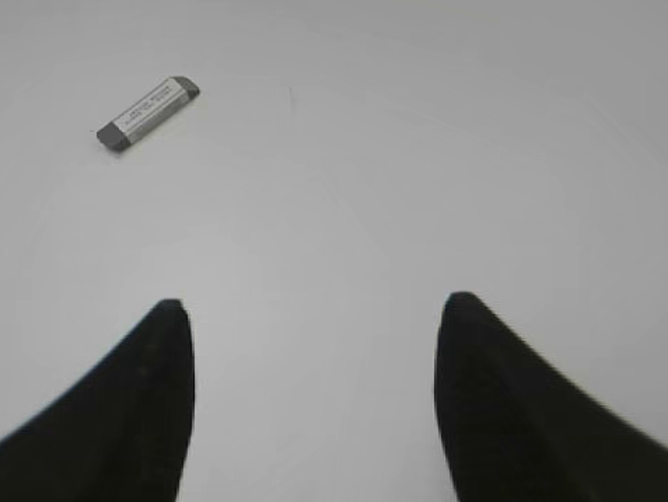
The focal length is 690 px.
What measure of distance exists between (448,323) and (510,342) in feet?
0.040

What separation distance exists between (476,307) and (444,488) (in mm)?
225

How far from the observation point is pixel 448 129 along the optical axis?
386 millimetres

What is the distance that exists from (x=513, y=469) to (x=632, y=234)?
0.304 m

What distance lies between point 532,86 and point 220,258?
0.203 m

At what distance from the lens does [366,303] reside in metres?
0.349

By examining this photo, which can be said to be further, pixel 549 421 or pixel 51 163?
pixel 51 163

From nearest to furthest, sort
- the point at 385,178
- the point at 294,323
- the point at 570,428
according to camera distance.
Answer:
the point at 570,428, the point at 294,323, the point at 385,178

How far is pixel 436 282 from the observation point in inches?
13.84

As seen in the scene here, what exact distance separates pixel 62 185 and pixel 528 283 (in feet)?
0.846

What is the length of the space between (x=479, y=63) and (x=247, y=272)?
0.184m

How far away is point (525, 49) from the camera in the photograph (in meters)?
0.404

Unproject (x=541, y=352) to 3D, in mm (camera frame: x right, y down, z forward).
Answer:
(99, 48, 337)

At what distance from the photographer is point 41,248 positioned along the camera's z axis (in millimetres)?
369

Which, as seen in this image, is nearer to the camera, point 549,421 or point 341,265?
point 549,421

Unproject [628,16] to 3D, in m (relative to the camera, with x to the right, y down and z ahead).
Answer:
(0.176, -0.141, 0.410)

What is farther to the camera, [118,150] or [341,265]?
[118,150]

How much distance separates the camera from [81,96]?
0.407 meters

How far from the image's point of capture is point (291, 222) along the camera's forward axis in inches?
14.49

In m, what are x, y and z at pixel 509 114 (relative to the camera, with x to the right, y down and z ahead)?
(0.099, -0.078, 0.388)

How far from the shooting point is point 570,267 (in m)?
0.352

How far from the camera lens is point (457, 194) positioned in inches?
14.57

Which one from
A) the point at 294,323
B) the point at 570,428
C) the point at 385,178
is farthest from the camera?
the point at 385,178
